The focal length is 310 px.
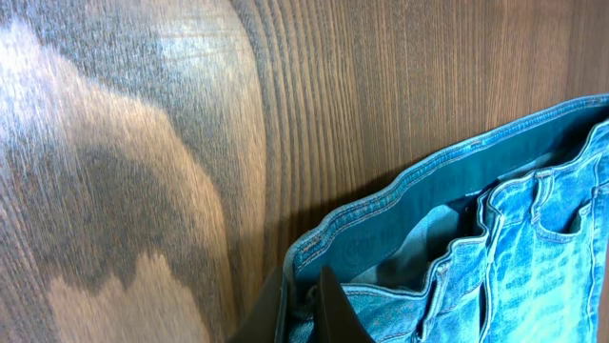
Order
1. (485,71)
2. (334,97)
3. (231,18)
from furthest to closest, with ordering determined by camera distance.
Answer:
(485,71) → (334,97) → (231,18)

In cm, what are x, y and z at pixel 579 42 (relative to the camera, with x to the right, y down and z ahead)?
(23.7, -11.2, 26.4)

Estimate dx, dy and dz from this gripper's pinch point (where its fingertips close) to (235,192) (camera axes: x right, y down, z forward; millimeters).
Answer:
(-33, -24, 54)

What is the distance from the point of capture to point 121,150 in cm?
12.5

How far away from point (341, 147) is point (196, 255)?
9.3 cm

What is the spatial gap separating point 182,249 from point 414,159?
0.477 feet

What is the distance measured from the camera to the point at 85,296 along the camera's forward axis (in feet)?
0.419

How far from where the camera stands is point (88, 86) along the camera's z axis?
11.7cm

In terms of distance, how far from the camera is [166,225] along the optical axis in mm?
138

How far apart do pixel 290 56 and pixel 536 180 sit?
216 mm

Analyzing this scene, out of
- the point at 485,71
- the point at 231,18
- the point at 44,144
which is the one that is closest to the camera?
the point at 44,144

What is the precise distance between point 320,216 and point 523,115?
0.639 feet

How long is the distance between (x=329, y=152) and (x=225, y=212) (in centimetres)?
6.3

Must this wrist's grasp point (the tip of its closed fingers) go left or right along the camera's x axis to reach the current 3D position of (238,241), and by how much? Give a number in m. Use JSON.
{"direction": "left", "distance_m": 0.032}

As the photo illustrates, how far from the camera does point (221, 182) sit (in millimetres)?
145

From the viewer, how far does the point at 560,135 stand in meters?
0.256

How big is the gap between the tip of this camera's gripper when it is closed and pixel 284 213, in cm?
6.9

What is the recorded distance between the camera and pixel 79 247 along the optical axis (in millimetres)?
124

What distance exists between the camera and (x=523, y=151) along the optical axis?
239mm

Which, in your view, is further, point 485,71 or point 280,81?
point 485,71

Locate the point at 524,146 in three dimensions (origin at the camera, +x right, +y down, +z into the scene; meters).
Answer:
(0.172, -0.021, 0.240)

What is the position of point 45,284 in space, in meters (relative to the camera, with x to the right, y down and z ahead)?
(-0.103, 0.044, 0.121)

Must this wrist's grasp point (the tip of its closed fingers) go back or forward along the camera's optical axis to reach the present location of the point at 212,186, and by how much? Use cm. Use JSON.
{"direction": "forward", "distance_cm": 4.9}

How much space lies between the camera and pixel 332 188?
17.3cm

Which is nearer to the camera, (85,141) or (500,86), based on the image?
(85,141)
